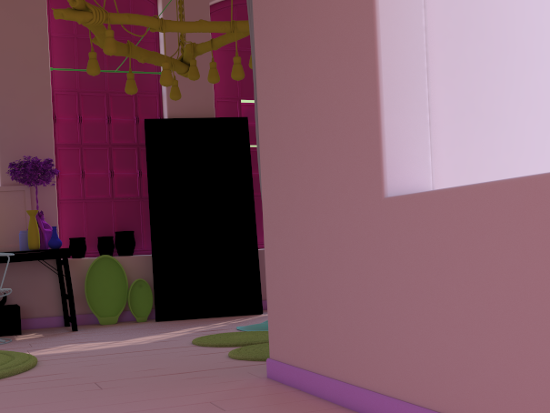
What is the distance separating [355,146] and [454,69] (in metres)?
0.54

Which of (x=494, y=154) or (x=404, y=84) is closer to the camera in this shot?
(x=404, y=84)

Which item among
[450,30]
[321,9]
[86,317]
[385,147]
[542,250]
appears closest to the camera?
[542,250]

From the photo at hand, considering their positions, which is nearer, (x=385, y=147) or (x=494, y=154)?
(x=385, y=147)

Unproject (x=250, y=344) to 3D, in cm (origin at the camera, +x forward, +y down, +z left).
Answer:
(603, 104, 18)

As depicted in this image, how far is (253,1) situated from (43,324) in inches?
197

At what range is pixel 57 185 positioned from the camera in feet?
28.8

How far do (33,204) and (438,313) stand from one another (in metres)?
6.39

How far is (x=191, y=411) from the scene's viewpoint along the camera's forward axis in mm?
3708

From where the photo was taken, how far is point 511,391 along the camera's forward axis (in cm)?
251

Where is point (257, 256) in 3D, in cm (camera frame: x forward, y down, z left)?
(882, 54, 19)

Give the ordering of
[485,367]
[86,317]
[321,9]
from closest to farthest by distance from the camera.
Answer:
[485,367]
[321,9]
[86,317]

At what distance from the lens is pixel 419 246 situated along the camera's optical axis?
9.89 feet

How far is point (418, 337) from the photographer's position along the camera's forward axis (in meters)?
3.03

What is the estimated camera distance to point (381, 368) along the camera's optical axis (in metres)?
3.31

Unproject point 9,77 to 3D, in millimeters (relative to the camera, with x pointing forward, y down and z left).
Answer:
(8468, -1315, 2724)

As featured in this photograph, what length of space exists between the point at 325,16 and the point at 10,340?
4.80m

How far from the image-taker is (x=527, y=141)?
3.64m

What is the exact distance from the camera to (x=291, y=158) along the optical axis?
4.16 m

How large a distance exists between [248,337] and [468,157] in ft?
10.8

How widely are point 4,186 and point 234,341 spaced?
3.52 metres

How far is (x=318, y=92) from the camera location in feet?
12.6

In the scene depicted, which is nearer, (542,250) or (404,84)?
(542,250)
